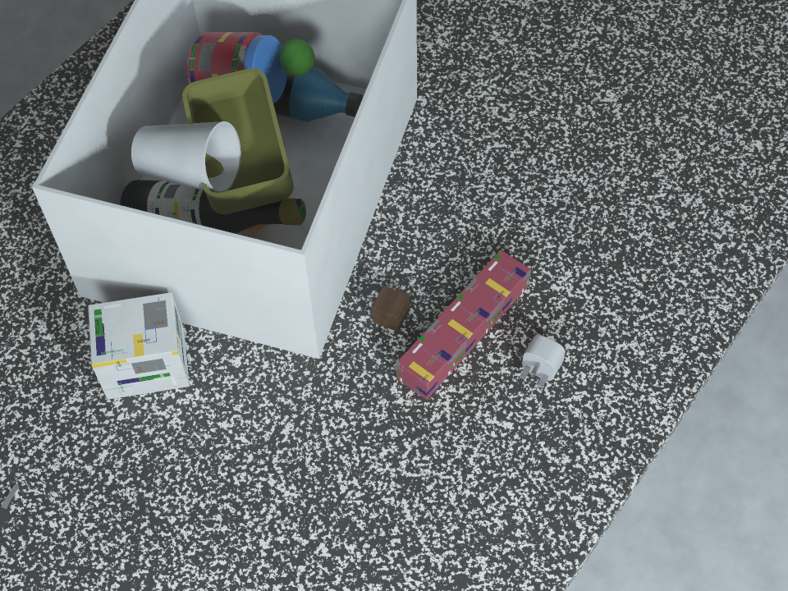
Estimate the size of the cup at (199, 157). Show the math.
Physical size: about 11.9 cm
Edge pixels: (131, 157), (240, 157)
Size in the image = 240 - 131 = 109 px
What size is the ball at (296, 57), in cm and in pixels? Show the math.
Physical size: about 4.2 cm
Edge pixels: (296, 39), (296, 75)
Size in the image = 75 - 39 = 36 px
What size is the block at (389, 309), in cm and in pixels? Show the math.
Physical size: about 4.4 cm
Edge pixels: (383, 326), (397, 291)
Size in the image = sqrt((397 - 383)^2 + (326 - 291)^2) = 38 px
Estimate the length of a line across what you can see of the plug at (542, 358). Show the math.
Physical size: about 4.5 cm
Edge pixels: (534, 376), (552, 340)
Size in the image = sqrt((552 - 534)^2 + (376 - 340)^2) = 40 px
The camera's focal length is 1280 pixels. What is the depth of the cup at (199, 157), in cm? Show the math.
Depth = focal length * physical size / size in the image = 1280 * 11.9 / 109 = 139.7 cm
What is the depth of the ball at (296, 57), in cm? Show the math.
Depth = focal length * physical size / size in the image = 1280 * 4.2 / 36 = 149.3 cm
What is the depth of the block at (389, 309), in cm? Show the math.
Depth = focal length * physical size / size in the image = 1280 * 4.4 / 38 = 148.2 cm
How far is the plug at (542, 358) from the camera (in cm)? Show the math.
Depth = focal length * physical size / size in the image = 1280 * 4.5 / 40 = 144.0 cm
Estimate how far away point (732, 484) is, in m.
2.05
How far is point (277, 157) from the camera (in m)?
1.44
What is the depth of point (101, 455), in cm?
141.6
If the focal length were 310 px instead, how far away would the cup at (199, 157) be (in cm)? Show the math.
Depth = focal length * physical size / size in the image = 310 * 11.9 / 109 = 33.8 cm
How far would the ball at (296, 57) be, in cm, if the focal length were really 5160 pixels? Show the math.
Depth = focal length * physical size / size in the image = 5160 * 4.2 / 36 = 602.0 cm
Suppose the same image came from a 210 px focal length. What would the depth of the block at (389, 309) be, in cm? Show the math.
Depth = focal length * physical size / size in the image = 210 * 4.4 / 38 = 24.3 cm
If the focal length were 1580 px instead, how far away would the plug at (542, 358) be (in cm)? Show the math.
Depth = focal length * physical size / size in the image = 1580 * 4.5 / 40 = 177.8 cm
